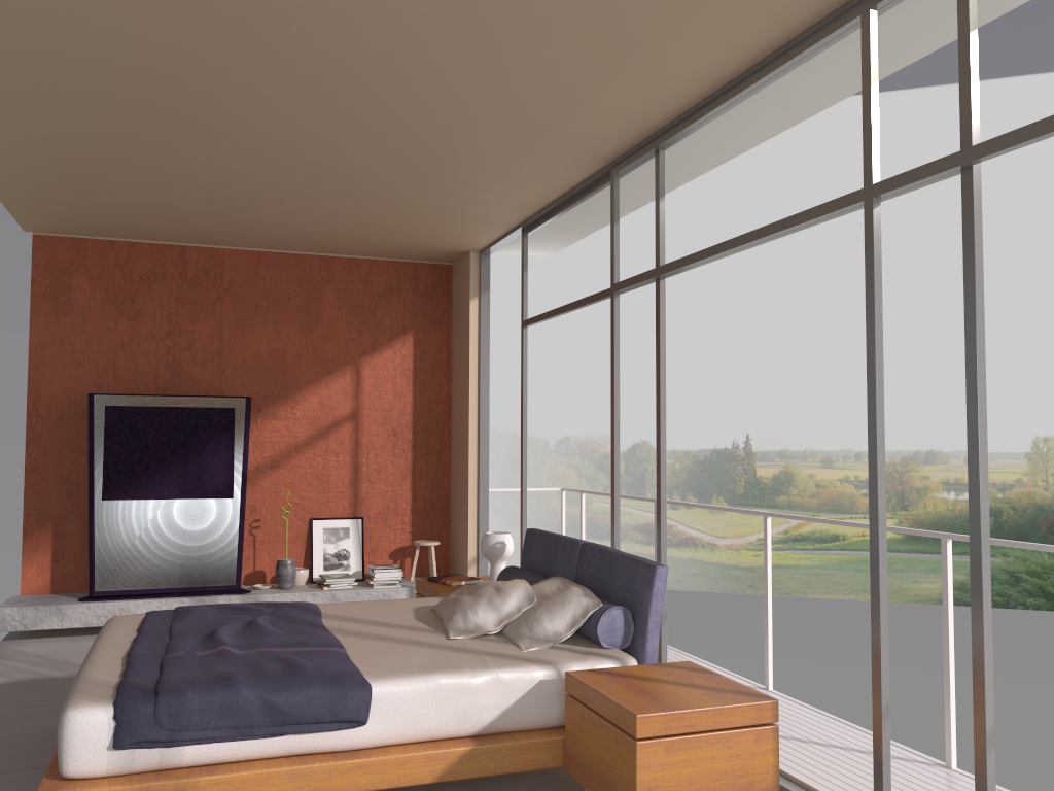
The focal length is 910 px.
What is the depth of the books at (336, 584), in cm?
768.1
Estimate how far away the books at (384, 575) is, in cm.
778.5
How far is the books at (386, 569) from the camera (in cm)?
779.4
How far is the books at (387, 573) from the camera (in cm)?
778.7
